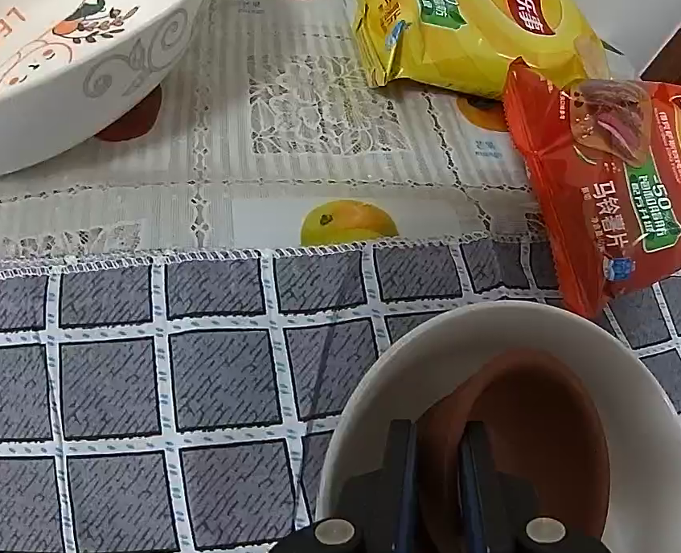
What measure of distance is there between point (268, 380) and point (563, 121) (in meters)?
0.164

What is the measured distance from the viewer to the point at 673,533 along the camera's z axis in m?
0.116

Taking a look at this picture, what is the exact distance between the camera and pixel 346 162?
9.00 inches

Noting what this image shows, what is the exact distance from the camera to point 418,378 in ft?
0.438

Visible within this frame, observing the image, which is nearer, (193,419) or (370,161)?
(193,419)

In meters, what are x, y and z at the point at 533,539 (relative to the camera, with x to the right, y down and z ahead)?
(0.030, 0.043, 0.068)

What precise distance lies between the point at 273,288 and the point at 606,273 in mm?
133

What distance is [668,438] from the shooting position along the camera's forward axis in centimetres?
12.9

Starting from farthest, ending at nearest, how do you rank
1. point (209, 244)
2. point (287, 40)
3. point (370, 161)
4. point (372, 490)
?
1. point (287, 40)
2. point (370, 161)
3. point (209, 244)
4. point (372, 490)

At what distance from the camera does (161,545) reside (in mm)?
137

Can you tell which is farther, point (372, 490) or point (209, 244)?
point (209, 244)

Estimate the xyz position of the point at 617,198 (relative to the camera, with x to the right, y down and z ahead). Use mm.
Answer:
(114, -35, 182)

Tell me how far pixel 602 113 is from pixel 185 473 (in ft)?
0.718

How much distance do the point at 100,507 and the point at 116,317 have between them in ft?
0.218

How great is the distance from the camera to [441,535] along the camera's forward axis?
10.0cm

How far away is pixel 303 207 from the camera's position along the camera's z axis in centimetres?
20.0

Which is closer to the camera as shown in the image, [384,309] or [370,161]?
[384,309]

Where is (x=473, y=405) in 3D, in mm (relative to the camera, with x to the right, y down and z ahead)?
(31, 31, 113)

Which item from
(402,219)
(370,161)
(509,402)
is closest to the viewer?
(509,402)

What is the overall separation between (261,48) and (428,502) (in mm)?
248

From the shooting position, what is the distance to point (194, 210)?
190 mm

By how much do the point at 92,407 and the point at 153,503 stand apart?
38 mm

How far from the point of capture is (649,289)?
0.229 metres
